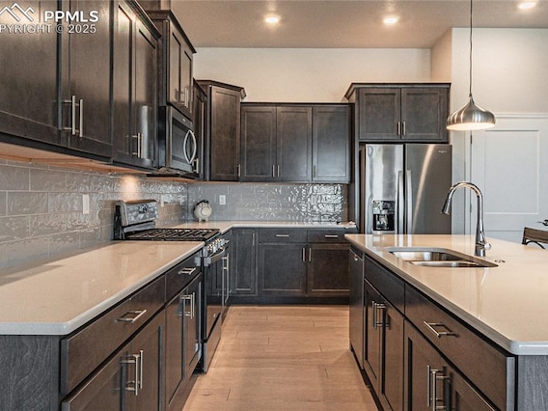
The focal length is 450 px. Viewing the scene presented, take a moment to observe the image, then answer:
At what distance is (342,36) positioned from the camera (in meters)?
4.96

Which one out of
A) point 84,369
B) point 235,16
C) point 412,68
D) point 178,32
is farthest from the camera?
point 412,68

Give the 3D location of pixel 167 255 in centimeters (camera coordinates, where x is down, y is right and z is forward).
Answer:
(25, -54, 231)

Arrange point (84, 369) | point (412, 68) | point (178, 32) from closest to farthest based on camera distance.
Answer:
point (84, 369) < point (178, 32) < point (412, 68)

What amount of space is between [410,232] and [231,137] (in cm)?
221

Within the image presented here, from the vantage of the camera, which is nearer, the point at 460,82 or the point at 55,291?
the point at 55,291

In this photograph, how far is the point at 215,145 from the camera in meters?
4.93

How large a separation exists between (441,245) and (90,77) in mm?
2223

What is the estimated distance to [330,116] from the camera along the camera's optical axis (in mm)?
5128

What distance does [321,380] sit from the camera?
116 inches

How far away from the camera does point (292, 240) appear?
16.1ft

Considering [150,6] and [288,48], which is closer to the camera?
[150,6]

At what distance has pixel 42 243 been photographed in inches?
84.2

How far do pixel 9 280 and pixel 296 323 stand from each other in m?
2.98

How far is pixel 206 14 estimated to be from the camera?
4442mm

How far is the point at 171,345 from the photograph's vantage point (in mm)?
2200

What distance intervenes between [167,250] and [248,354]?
4.37 feet

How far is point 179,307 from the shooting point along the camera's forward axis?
236 centimetres

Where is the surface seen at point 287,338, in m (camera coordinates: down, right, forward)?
(1.13, 0.12, 3.80)

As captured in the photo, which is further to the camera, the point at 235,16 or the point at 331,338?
the point at 235,16

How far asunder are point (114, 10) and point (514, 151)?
4174mm

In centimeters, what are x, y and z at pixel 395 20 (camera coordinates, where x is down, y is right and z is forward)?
(-187, 122, 450)

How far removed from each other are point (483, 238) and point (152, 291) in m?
1.74
